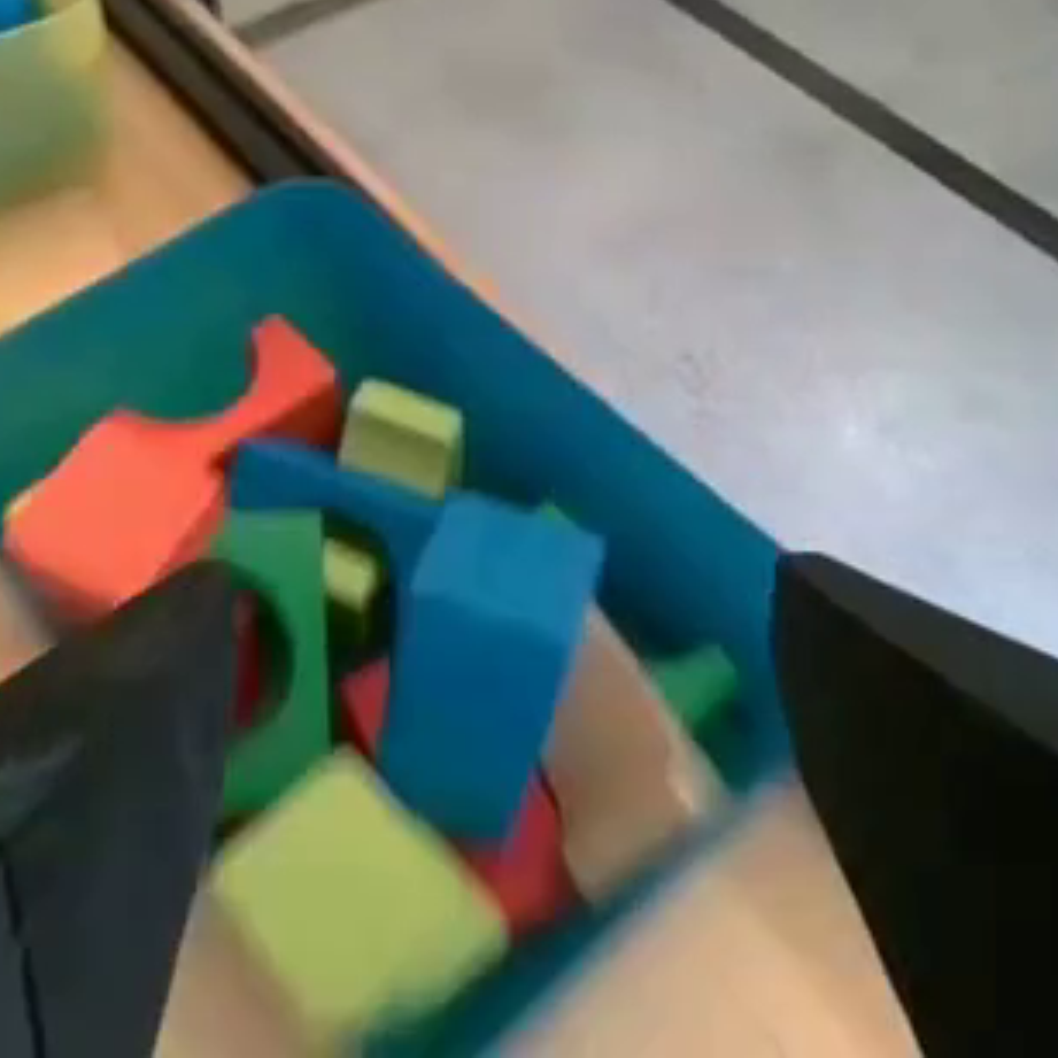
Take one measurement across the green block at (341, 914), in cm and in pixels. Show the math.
Real span ≈ 3.3 cm
Edges: (271, 971), (437, 838)
Apparent span = √((437 − 271)² + (971 − 838)²) = 213 px
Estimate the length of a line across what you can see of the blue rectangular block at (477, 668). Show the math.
Real span ≈ 2.9 cm
Edges: (396, 641), (559, 696)
Apparent span = √((559 − 396)² + (696 − 641)²) = 172 px
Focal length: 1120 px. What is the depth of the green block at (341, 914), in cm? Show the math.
Depth = focal length × real span / apparent span = 1120 × 3.3 / 213 = 17.4 cm
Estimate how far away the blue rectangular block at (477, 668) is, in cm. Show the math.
Depth = focal length × real span / apparent span = 1120 × 2.9 / 172 = 18.9 cm
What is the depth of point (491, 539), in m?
0.193
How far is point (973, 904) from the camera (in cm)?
7.5
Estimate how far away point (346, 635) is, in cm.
24.6
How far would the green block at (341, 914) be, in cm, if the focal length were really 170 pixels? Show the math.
Depth = focal length × real span / apparent span = 170 × 3.3 / 213 = 2.6 cm
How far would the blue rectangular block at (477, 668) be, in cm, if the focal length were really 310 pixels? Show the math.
Depth = focal length × real span / apparent span = 310 × 2.9 / 172 = 5.2 cm
